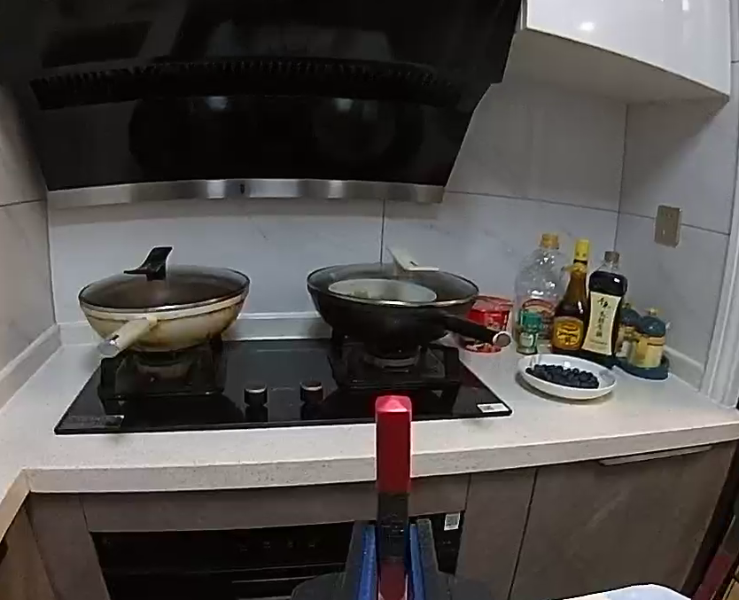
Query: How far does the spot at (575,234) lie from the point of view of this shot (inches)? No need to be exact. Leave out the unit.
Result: 55
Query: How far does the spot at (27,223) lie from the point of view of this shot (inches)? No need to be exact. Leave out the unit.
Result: 39
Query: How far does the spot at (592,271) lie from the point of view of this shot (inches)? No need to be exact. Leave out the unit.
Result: 47
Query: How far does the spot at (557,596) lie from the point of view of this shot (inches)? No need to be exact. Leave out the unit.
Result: 36
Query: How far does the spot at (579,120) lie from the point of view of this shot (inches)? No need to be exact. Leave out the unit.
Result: 52
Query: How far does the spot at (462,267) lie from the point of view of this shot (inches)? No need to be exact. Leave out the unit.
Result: 53
